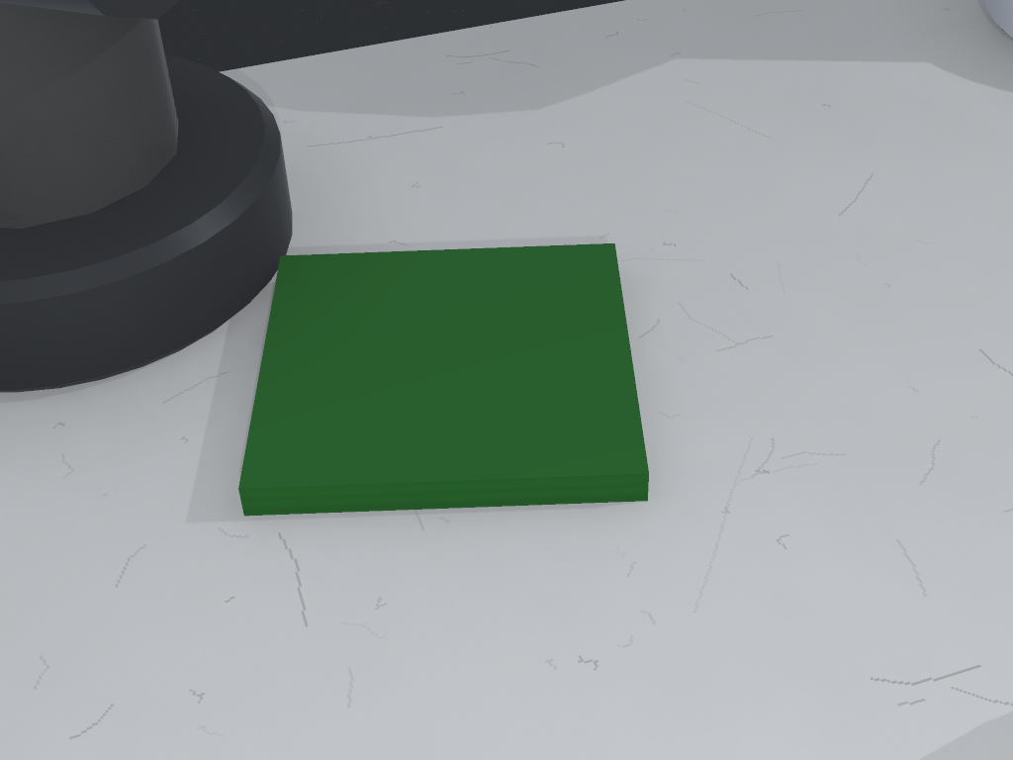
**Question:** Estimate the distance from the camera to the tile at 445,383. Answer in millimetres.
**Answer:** roughly 348 mm

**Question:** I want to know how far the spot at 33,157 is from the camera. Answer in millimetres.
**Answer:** roughly 350 mm

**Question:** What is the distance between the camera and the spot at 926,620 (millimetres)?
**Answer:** roughly 296 mm

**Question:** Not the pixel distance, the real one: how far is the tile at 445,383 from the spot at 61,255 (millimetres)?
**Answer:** roughly 102 mm

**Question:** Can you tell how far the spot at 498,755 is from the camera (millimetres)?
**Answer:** roughly 273 mm

